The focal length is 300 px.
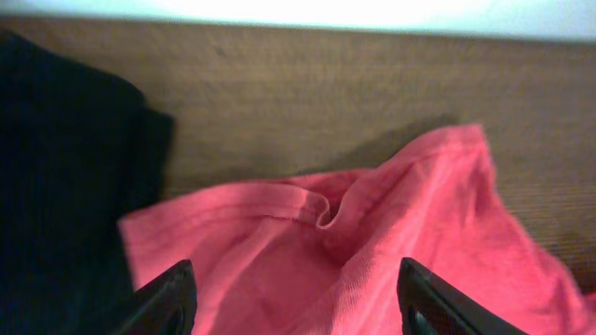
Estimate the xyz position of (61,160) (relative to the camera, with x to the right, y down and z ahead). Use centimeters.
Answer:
(-9.1, -0.3, 11.4)

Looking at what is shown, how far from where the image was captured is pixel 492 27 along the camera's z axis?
174mm

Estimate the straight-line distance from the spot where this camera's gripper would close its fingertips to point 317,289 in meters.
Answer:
0.04

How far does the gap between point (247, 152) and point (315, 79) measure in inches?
2.04

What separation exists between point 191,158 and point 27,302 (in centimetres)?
7.7

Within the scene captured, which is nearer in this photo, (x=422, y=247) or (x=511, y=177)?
(x=422, y=247)

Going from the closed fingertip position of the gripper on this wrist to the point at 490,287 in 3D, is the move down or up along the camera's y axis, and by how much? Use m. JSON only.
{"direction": "down", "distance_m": 0.022}

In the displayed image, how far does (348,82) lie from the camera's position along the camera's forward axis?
0.524 ft

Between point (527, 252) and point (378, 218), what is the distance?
0.248ft

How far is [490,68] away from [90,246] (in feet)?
0.72

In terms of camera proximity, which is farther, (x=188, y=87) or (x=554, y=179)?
(x=554, y=179)

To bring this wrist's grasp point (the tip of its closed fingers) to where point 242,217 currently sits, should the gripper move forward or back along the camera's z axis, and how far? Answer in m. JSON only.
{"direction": "forward", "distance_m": 0.039}

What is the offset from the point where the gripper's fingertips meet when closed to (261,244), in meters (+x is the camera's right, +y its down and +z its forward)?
(-0.016, 0.000, 0.038)

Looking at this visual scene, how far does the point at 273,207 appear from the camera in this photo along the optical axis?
0.446ft

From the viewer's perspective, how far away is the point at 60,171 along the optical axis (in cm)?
11.3

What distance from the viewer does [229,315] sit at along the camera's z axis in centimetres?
12.4

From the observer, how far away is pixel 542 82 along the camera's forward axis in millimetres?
181

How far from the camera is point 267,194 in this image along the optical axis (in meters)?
0.14

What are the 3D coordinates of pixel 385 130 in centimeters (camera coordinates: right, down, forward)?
(4.5, -2.0, 15.9)

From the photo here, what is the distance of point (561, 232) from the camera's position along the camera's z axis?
0.17 m

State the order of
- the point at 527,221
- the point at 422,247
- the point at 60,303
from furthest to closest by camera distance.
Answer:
1. the point at 527,221
2. the point at 422,247
3. the point at 60,303

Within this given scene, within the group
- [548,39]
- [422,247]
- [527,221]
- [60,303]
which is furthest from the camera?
[548,39]

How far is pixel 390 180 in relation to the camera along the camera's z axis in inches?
5.63

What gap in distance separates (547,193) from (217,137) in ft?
0.60

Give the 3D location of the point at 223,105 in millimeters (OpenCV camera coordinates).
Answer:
(-36, -30, 147)

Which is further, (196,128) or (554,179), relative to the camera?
(554,179)

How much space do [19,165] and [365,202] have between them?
13.8 centimetres
